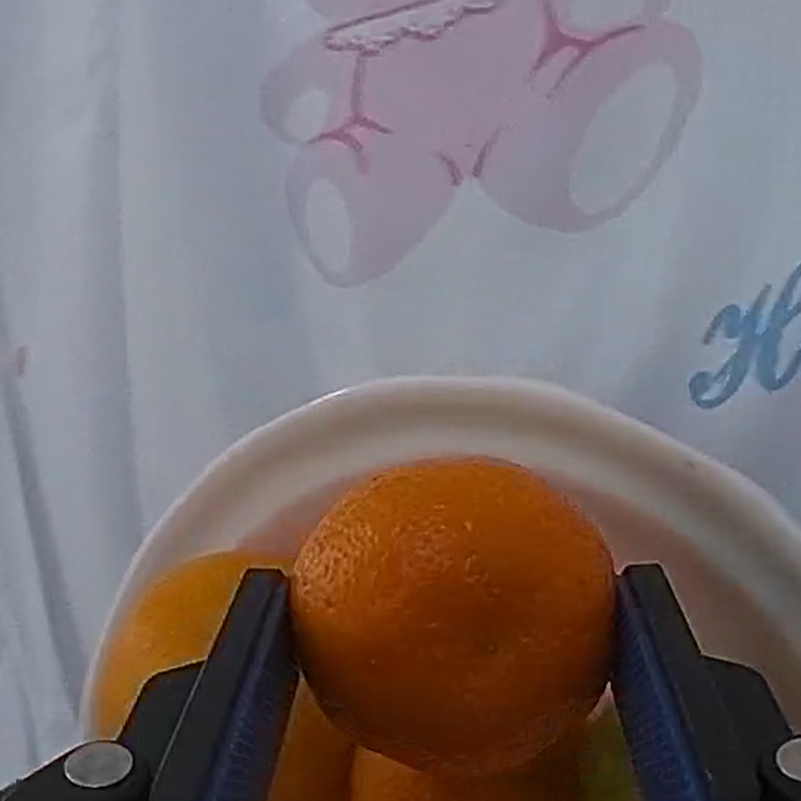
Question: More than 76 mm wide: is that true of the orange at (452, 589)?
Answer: Nope

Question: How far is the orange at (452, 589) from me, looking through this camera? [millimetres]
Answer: Approximately 105 mm

